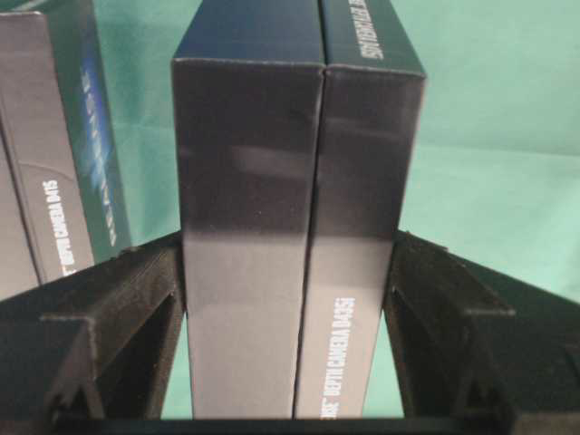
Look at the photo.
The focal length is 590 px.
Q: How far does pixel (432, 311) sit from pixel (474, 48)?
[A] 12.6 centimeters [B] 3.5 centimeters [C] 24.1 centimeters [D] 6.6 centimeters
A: [C]
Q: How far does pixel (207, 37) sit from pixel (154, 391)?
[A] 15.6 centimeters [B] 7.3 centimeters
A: [B]
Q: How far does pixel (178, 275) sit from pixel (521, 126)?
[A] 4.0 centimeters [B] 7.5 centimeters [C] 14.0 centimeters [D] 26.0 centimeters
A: [D]
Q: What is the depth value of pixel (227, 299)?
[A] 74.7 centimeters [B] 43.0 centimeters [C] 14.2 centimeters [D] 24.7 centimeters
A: [C]
